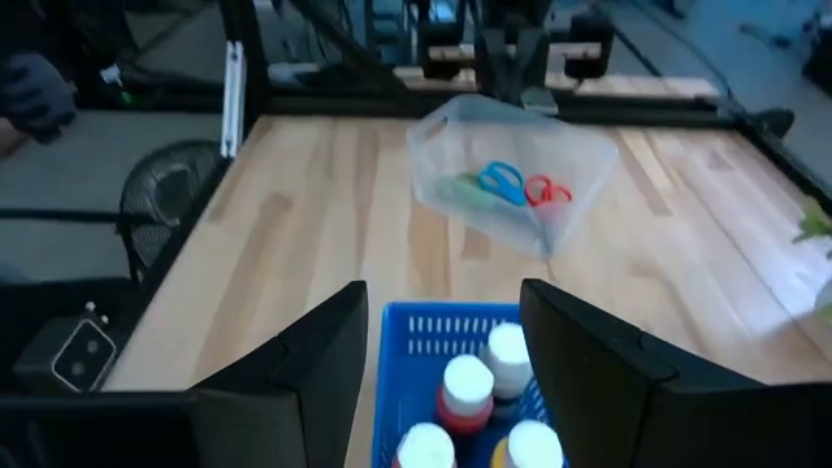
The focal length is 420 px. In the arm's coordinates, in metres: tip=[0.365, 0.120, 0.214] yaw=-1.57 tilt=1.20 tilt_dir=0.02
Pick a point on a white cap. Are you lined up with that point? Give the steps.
White cap: pixel (425, 447)
Going straight down, the gripper lands: below the picture
Error right in the picture ~ -0.009 m
Error up in the picture ~ 0.011 m
Picture right, in the arm's axes = (cos(yaw), sin(yaw)) = (cos(-1.57), sin(-1.57)) = (0.001, -1.000)
Picture up, in the arm's axes = (-sin(yaw), cos(yaw)) = (1.000, 0.001)
Move = error right * picture right + error up * picture up = -0.009 * (0.001, -1.000) + 0.011 * (1.000, 0.001) = (0.011, 0.009) m
Target = tip + move = (0.365, 0.120) + (0.011, 0.009) = (0.376, 0.129) m
Distance to move = sqrt(0.011**2 + 0.009**2) = 0.014 m
Lined up (within 0.02 m)? 0.014 < 0.02, so yes
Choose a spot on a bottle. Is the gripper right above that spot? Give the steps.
Bottle: pixel (507, 362)
Going straight down, the gripper lands: below the picture
Error right in the picture ~ 0.037 m
Error up in the picture ~ 0.059 m
Picture right, in the arm's axes = (cos(yaw), sin(yaw)) = (cos(-1.57), sin(-1.57)) = (0.001, -1.000)
Picture up, in the arm's axes = (-sin(yaw), cos(yaw)) = (1.000, 0.001)
Move = error right * picture right + error up * picture up = 0.037 * (0.001, -1.000) + 0.059 * (1.000, 0.001) = (0.059, -0.037) m
Target = tip + move = (0.365, 0.120) + (0.059, -0.037) = (0.424, 0.083) m
Distance to move = sqrt(0.059**2 + (-0.037)**2) = 0.070 m
Lined up (within 0.02 m)? 0.070 >= 0.02, so no
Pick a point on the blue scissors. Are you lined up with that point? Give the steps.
Blue scissors: pixel (498, 177)
Going straight down, the gripper lands: below the picture
Error right in the picture ~ 0.082 m
Error up in the picture ~ 0.359 m
Picture right, in the arm's axes = (cos(yaw), sin(yaw)) = (cos(-1.57), sin(-1.57)) = (0.001, -1.000)
Picture up, in the arm's axes = (-sin(yaw), cos(yaw)) = (1.000, 0.001)
Move = error right * picture right + error up * picture up = 0.082 * (0.001, -1.000) + 0.359 * (1.000, 0.001) = (0.359, -0.082) m
Target = tip + move = (0.365, 0.120) + (0.359, -0.082) = (0.724, 0.038) m
Distance to move = sqrt(0.359**2 + (-0.082)**2) = 0.368 m
Lined up (within 0.02 m)? 0.368 >= 0.02, so no
